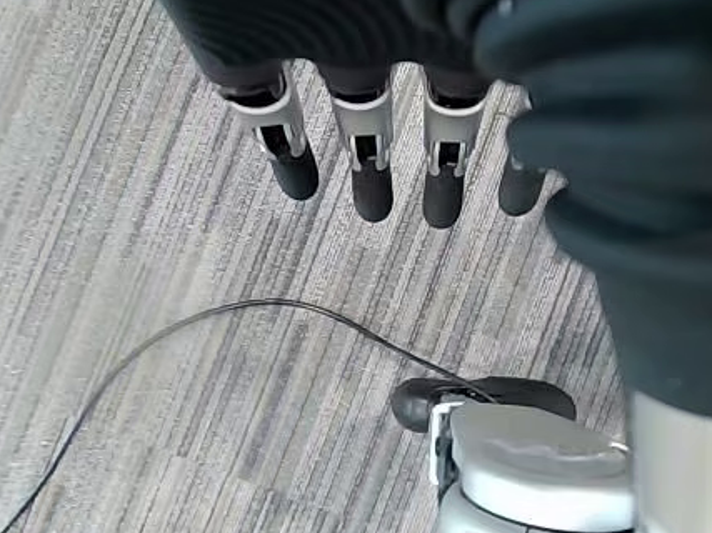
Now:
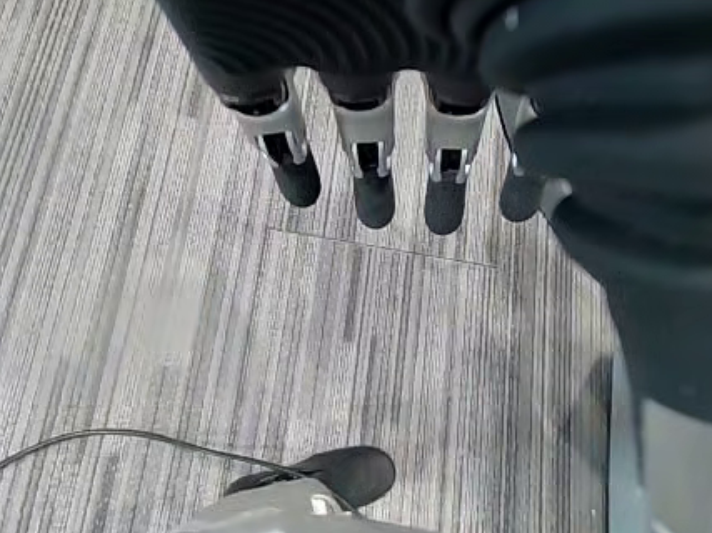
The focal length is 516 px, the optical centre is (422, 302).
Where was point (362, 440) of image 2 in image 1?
[545, 376]
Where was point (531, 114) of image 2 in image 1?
on the gripper
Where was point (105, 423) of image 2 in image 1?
[302, 291]
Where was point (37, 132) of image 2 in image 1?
out of view
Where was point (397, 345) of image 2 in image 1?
hidden
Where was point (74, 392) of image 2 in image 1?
[278, 253]
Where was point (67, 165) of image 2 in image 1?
hidden
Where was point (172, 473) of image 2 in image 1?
[353, 356]
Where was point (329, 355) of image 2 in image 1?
[529, 276]
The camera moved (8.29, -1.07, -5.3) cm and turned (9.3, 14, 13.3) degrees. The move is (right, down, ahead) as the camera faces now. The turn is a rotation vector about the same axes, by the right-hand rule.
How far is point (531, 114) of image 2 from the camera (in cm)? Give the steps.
Same point in image 1: it moves with the camera, so can't triangulate
Depth by eye ~ 6.4 cm
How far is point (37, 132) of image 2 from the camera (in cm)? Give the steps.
Same point in image 1: out of view, so can't triangulate
Depth by eye ~ 54.6 cm
